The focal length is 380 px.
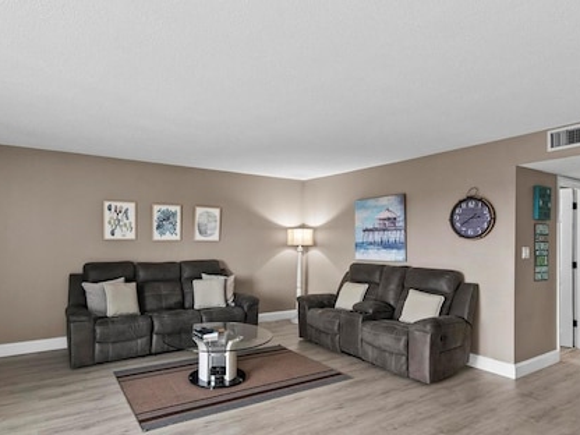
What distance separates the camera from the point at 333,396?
10.9 feet

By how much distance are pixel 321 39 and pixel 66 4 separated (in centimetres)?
125

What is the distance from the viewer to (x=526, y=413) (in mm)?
3123

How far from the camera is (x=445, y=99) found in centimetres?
306

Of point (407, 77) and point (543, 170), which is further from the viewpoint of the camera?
point (543, 170)

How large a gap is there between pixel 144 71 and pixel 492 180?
3591 mm

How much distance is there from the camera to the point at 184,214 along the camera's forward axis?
5.52m

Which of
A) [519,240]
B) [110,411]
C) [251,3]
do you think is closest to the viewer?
[251,3]

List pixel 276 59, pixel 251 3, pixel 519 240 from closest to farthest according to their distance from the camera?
pixel 251 3, pixel 276 59, pixel 519 240

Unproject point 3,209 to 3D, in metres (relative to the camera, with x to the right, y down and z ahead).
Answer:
(-3.32, -0.08, 4.22)

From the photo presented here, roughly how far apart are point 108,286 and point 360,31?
3723mm

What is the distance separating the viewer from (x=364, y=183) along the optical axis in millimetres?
5743

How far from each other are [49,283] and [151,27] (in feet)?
12.4

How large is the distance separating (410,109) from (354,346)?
257 centimetres

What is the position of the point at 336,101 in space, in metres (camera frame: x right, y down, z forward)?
(0.35, -0.89, 3.07)

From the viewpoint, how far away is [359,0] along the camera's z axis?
5.90ft

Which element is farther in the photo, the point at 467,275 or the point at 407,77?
the point at 467,275

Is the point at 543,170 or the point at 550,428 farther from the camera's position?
the point at 543,170

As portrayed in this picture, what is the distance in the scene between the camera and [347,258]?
19.5ft

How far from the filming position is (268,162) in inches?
209

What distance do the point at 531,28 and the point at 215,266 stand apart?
4.43 metres

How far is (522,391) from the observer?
142 inches

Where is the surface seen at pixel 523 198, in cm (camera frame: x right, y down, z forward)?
(239, -18, 417)
